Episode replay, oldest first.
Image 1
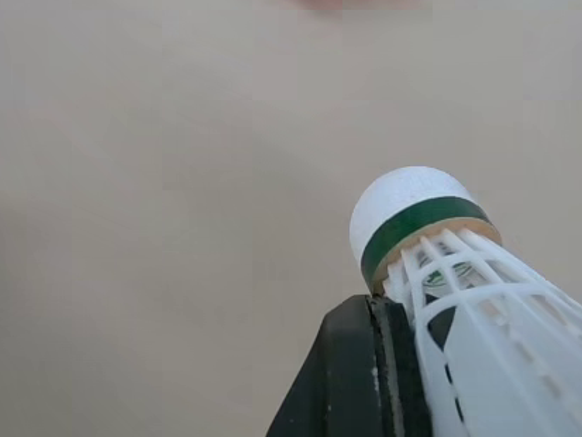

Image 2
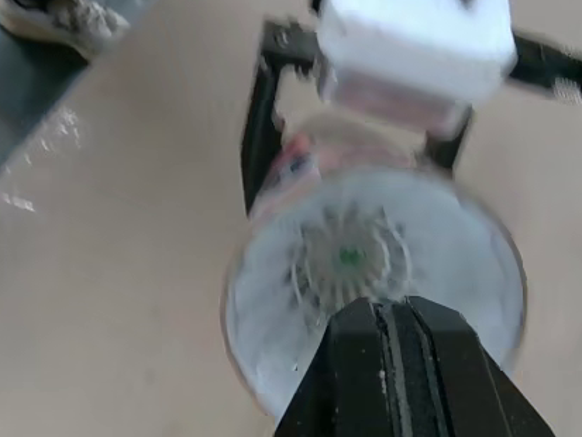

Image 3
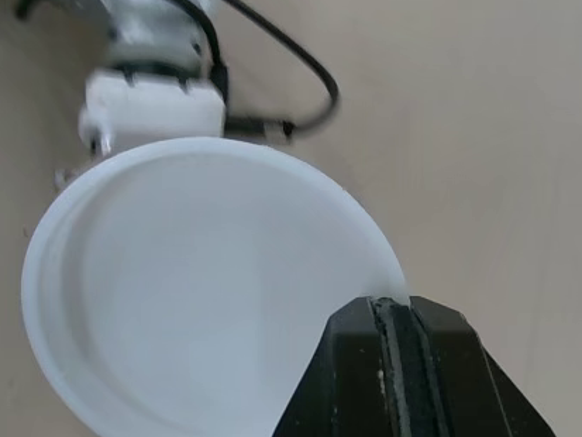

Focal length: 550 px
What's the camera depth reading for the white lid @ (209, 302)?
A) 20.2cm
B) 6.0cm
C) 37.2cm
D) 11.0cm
D)
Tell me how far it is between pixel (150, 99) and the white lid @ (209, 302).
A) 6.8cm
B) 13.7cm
B)
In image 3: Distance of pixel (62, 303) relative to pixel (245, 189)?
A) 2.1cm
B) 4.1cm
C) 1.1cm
B)
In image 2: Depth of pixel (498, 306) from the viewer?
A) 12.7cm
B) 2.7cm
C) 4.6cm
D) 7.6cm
A)
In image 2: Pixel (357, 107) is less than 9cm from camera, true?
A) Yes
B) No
B)
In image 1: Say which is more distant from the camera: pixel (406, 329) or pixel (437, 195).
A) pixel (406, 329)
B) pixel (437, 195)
B)
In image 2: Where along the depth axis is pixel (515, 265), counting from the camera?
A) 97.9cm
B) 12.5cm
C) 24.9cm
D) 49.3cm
B)
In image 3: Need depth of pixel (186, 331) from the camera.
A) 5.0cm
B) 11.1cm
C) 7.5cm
B)
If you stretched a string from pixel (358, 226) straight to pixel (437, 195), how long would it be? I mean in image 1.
1.6cm
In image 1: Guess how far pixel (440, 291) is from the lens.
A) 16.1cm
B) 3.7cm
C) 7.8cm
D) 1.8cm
C)
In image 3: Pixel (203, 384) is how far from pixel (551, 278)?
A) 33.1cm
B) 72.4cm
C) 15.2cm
A)
